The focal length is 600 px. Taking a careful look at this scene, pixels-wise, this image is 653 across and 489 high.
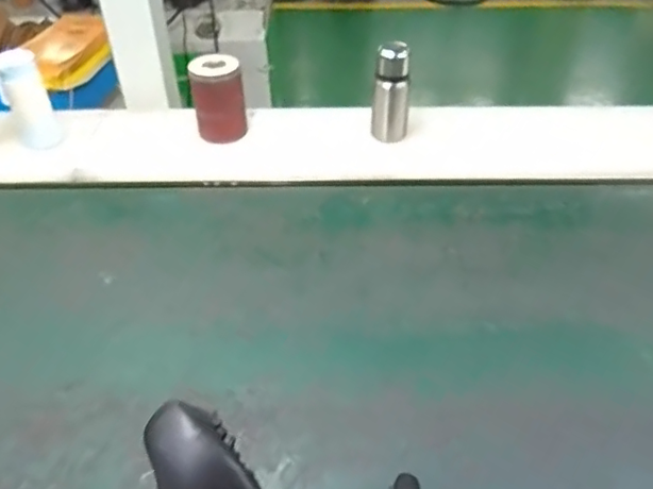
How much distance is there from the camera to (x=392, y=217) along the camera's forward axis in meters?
1.110

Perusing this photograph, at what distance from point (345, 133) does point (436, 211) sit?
26.5 centimetres

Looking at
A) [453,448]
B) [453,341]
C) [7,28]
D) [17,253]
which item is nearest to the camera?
[453,448]

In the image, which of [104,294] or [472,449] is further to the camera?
[104,294]

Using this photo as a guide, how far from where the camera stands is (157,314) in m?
0.917

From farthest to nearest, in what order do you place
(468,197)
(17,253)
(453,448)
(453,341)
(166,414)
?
(468,197) > (17,253) > (453,341) > (453,448) > (166,414)

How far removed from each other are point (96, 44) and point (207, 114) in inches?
18.39

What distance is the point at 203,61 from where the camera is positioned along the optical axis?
1161 millimetres

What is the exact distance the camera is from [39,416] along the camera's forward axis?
786 millimetres

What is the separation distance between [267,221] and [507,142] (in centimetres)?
53.0

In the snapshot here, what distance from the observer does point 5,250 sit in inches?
41.92

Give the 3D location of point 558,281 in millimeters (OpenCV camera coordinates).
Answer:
(390, 62, 1002)

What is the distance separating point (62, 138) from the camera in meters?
1.240

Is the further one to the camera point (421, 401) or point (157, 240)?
point (157, 240)

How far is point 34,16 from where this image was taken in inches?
74.87

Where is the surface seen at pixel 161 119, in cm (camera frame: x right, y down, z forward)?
(-36.0, -27.2, 130.2)

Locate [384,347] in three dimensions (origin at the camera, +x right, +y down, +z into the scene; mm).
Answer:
(85, 150, 873)

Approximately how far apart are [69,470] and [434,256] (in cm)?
64.5

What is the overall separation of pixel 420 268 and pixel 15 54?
0.846m

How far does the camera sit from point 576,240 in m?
1.078

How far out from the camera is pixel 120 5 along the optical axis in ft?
4.014

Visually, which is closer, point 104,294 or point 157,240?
point 104,294

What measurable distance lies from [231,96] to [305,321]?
0.541 m
